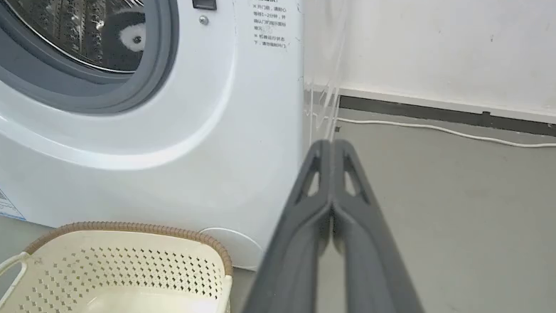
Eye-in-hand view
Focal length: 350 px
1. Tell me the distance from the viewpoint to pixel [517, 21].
69 cm
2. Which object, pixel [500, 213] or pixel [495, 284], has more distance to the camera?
Pixel [500, 213]
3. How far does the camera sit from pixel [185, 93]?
41 cm
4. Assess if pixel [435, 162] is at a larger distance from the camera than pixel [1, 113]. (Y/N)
Y
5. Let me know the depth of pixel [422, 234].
68 cm
